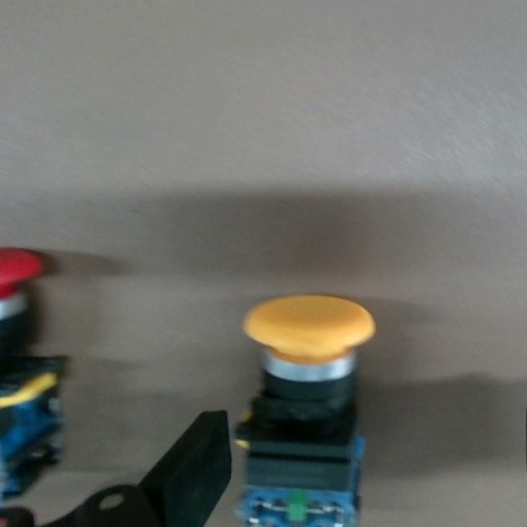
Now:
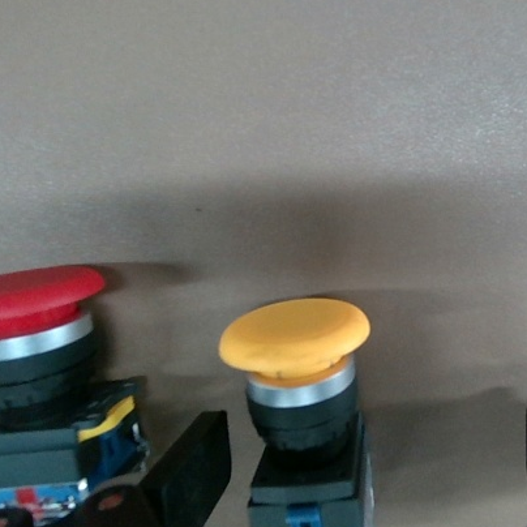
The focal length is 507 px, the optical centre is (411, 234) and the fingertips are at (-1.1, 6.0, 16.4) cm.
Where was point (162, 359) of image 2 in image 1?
[87, 342]
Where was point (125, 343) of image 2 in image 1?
[53, 324]
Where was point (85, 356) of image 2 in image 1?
[16, 332]
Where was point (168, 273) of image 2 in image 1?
[102, 265]
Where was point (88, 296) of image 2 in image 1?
[25, 278]
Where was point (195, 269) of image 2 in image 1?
[127, 264]
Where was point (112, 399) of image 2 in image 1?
[32, 373]
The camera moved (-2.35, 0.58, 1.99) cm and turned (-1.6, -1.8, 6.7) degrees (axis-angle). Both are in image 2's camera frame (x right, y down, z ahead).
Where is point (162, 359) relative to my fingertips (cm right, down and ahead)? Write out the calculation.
Match in image 1: (87, 342)
Lens distortion: small
Corrected for the turn = (87, 342) rotated by (1.6, 1.8, -6.7) degrees = (124, 361)
Shift in x = 124 - 162 = -38 px
Pixels from centre = 124 - 411 = -287 px
Depth = (focal length * move right - pixels from centre * move ahead) / shift = (507 * (-2.35) - (-287) * 1.99) / (-38) = (-1191.45 - (-571.13)) / (-38) = -620.32 / (-38) = 16.3 cm
Right of the camera = (x - centre x) * depth / focal length = (162 - 411) * 16.3 / 507 = -8.0 cm
Down from the camera = (y - centre y) * depth / focal length = (359 - 234) * 16.3 / 507 = 4.0 cm
From the fingertips = (right, down, depth) - fingertips = (-8.0, 4.0, 16.3) - (-1.1, 6.0, 16.4) = (-6.9, -2.0, -0.1) cm
Is that point where the fingertips would close? no
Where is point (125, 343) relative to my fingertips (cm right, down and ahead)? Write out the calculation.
Match in image 1: (53, 324)
Lens distortion: small
Corrected for the turn = (53, 324) rotated by (1.6, 1.8, -6.7) degrees = (90, 347)
Shift in x = 90 - 125 = -35 px
Pixels from centre = 90 - 411 = -321 px
Depth = (focal length * move right - pixels from centre * move ahead) / shift = (507 * (-2.35) - (-321) * 1.99) / (-35) = (-1191.45 - (-638.79)) / (-35) = -552.66 / (-35) = 15.8 cm
Right of the camera = (x - centre x) * depth / focal length = (125 - 411) * 15.8 / 507 = -8.9 cm
Down from the camera = (y - centre y) * depth / focal length = (343 - 234) * 15.8 / 507 = 3.4 cm
From the fingertips = (right, down, depth) - fingertips = (-8.9, 3.4, 15.8) - (-1.1, 6.0, 16.4) = (-7.8, -2.6, -0.6) cm
Is that point where the fingertips would close? no
